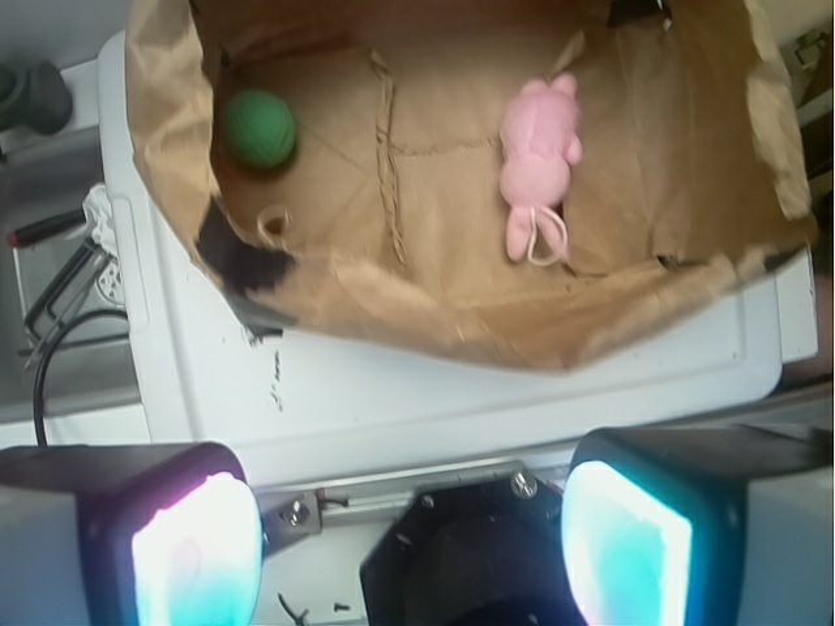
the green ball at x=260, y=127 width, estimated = 0.04 meters
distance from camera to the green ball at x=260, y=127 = 0.24 meters
